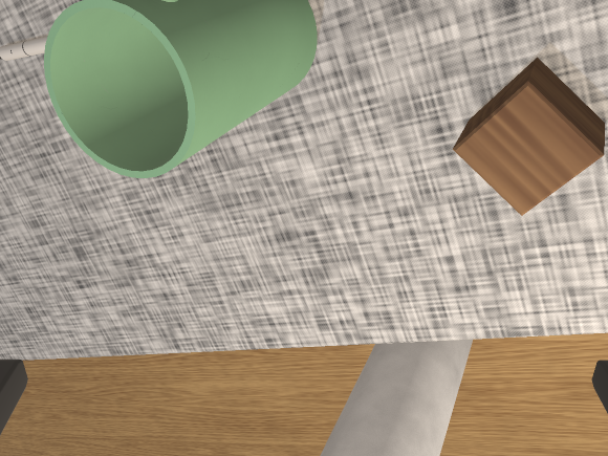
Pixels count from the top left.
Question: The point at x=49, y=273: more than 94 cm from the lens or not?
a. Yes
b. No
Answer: b. No

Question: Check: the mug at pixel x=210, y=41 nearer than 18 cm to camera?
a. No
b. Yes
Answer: a. No

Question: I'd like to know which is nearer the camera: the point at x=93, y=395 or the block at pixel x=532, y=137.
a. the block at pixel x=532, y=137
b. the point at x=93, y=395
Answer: a. the block at pixel x=532, y=137

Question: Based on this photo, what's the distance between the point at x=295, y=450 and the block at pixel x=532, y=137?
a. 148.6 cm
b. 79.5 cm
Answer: a. 148.6 cm

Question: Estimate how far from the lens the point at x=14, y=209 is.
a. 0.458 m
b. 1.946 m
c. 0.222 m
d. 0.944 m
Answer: a. 0.458 m

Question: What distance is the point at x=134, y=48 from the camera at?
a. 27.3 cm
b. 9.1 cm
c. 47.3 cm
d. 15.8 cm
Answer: a. 27.3 cm

